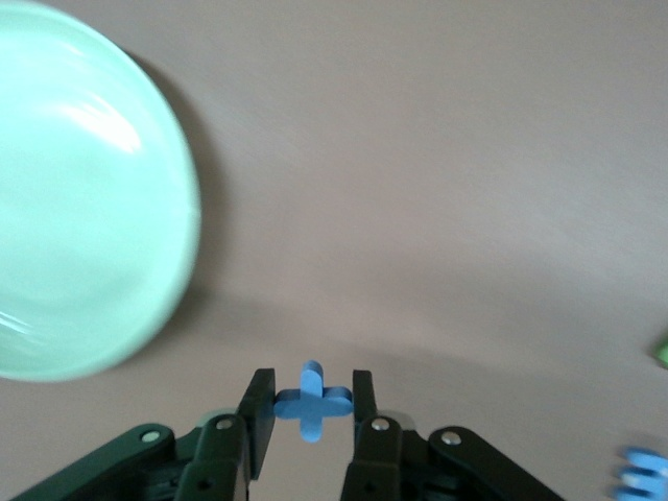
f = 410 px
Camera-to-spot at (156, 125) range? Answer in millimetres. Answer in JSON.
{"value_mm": 217}

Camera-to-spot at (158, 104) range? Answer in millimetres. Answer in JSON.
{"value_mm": 201}

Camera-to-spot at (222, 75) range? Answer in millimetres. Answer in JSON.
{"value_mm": 225}

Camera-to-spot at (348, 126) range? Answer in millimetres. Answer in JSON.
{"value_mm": 226}

